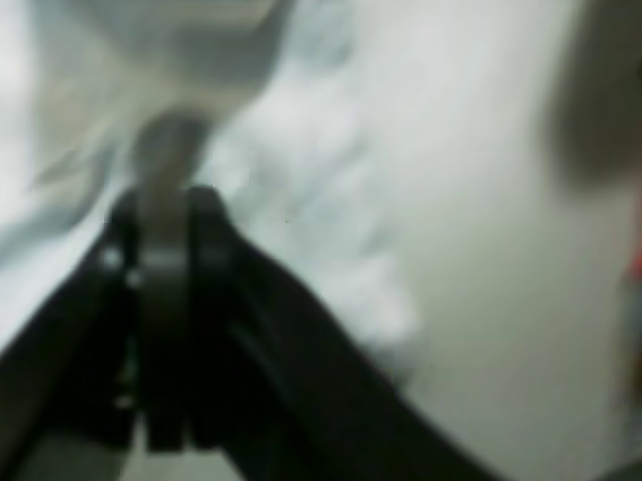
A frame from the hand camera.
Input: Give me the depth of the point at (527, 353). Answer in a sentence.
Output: It's roughly 24.5 cm from the lens.
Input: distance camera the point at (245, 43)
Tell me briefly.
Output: Depth: 27.4 cm.
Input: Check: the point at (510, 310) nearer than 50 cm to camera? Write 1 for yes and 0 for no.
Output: 1
